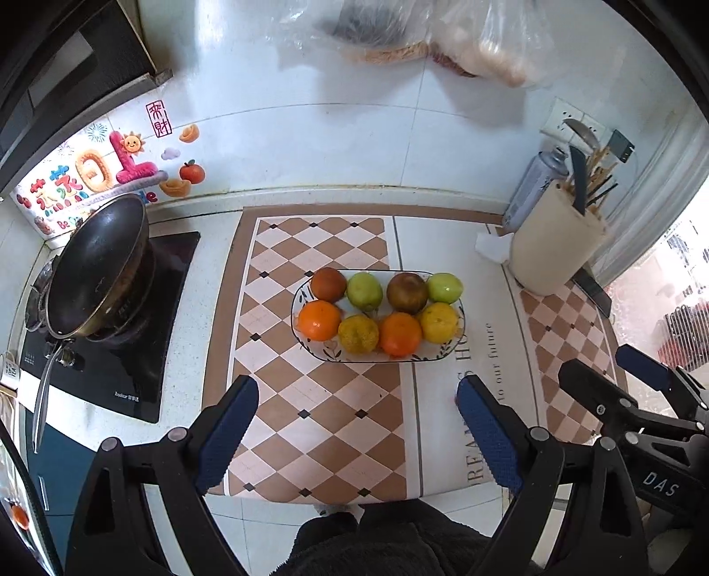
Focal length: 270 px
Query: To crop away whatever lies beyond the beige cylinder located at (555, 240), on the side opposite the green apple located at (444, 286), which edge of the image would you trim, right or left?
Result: Right
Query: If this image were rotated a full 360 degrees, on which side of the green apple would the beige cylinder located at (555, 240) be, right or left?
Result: Right
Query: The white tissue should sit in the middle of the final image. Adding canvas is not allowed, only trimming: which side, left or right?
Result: Left
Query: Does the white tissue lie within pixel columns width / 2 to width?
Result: Yes
